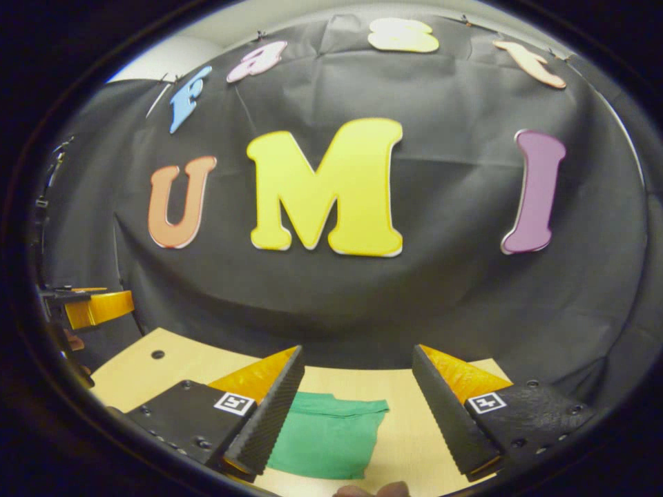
In terms of distance to the camera, between the point at x=293, y=255 and the point at x=494, y=190 the larger belongs to the point at x=293, y=255.
The distance from the camera to the point at x=524, y=328 is 36.8 centimetres.
The distance of the point at x=476, y=163 from the point at x=293, y=255 is about 44.3 centimetres.
The camera is separated from the point at x=487, y=210 by 33.7 centimetres.
Seen from the camera, the point at x=529, y=167 lies at a depth of 27.7 centimetres.
Measured from the camera, the point at x=510, y=177 is 30.2 centimetres away.
In this image, the depth of the point at x=476, y=163 is roughly 32.8 centimetres.
